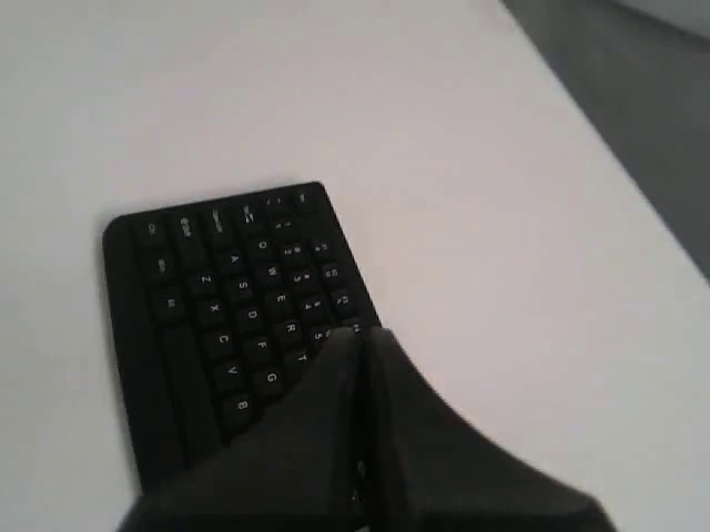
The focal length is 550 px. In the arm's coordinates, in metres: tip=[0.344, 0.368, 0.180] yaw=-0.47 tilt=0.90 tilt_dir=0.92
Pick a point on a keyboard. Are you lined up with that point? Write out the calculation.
Keyboard: at (230, 288)
Spot straight below the gripper: (262, 490)
Error right in the picture ≈ -0.031 m
Error up in the picture ≈ 0.102 m
Picture right, in the arm's axes = (cos(yaw), sin(yaw)) = (cos(-0.47), sin(-0.47)) = (0.892, -0.453)
Picture up, in the arm's axes = (-sin(yaw), cos(yaw)) = (0.453, 0.892)
Move = error right · picture right + error up · picture up = -0.031 · (0.892, -0.453) + 0.102 · (0.453, 0.892) = (0.019, 0.105) m
Goal = tip + move = (0.344, 0.368) + (0.019, 0.105) = (0.363, 0.473) m
Distance to move = √(0.019² + 0.105²) = 0.107 m
Lined up (within 0.02 m)? 0.107 ≥ 0.02, so no
